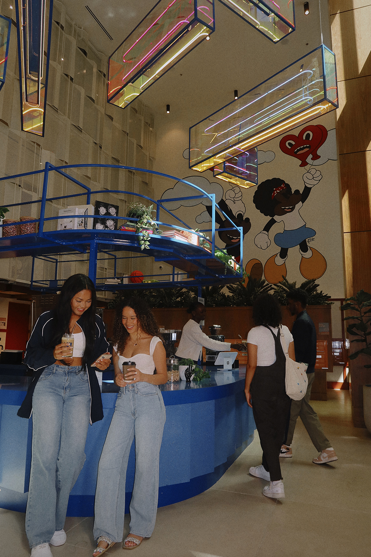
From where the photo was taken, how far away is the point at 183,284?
7.29m

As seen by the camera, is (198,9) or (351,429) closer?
(198,9)

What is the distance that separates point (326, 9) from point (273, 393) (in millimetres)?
11983

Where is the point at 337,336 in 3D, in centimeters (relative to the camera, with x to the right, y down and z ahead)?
(453, 173, 1153)

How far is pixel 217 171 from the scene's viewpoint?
796 centimetres

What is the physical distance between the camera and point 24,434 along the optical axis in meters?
2.95

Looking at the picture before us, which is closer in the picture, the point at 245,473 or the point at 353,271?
the point at 245,473

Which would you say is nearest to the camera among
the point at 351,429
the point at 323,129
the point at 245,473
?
the point at 245,473

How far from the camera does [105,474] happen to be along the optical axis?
2477mm

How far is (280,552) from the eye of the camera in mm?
2512

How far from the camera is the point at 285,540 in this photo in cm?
267

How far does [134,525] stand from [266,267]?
11.0m

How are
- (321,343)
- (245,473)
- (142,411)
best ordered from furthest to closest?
1. (321,343)
2. (245,473)
3. (142,411)

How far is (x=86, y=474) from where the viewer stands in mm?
2924

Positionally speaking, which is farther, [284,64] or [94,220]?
[284,64]

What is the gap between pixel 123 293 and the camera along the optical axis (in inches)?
452

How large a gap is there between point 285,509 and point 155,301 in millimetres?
8034

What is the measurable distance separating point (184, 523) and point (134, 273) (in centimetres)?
580

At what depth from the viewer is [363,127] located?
262 inches

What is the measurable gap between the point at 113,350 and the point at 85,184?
10119 mm

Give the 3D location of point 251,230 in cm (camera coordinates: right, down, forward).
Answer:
(230, -167, 1345)

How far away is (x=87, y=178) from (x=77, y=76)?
10.0 feet

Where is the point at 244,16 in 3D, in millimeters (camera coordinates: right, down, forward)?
(763, -3411, 5055)
